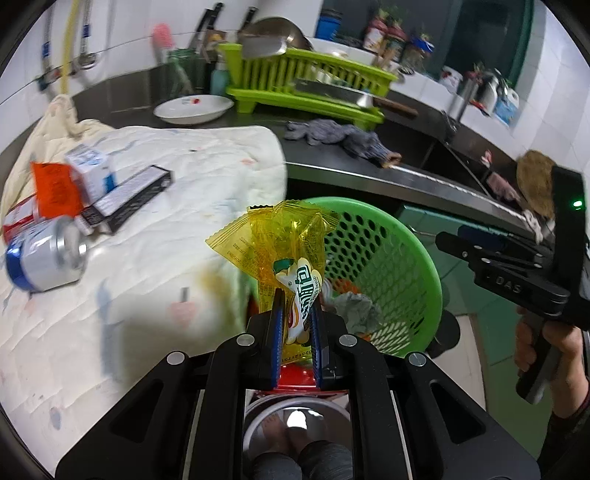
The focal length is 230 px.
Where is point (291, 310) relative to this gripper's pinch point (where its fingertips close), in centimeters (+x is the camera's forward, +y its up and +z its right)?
(-2.2, 0.0, -0.2)

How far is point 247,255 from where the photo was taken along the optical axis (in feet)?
0.439

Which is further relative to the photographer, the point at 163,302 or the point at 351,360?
the point at 163,302

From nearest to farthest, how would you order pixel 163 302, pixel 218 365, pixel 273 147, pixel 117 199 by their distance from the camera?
pixel 218 365 → pixel 163 302 → pixel 117 199 → pixel 273 147

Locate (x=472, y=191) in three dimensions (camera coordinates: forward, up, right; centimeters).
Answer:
(48.0, 13.1, 48.3)

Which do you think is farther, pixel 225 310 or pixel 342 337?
pixel 225 310

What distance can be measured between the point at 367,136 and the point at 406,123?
503 mm

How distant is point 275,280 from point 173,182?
0.230m

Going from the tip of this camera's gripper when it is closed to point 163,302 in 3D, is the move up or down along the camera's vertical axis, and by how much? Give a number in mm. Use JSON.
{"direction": "down", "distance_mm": 20}

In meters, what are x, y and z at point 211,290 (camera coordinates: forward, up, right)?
(0.195, -0.047, -0.079)

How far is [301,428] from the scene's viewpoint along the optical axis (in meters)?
0.606

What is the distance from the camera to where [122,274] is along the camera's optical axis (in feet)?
0.553

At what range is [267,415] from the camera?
46.8cm

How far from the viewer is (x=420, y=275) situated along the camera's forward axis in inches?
12.56

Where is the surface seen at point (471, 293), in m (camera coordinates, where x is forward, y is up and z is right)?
(0.797, -0.251, 0.802)

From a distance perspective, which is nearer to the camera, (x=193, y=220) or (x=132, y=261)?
(x=132, y=261)

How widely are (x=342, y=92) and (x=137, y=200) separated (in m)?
0.459

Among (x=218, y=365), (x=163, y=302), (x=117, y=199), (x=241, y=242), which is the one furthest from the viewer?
(x=117, y=199)

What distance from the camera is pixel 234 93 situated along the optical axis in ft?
1.417

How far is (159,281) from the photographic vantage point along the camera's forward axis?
17.6cm

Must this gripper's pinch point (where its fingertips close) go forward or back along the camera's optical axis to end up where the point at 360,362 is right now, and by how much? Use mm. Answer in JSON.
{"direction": "back", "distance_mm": 67}

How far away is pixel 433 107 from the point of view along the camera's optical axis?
69.5 cm

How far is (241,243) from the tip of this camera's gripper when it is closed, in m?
0.046

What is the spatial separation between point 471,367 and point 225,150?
1.532m

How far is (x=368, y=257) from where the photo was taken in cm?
41.9

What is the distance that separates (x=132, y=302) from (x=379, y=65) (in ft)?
2.955

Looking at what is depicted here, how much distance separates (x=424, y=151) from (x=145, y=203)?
0.976 m
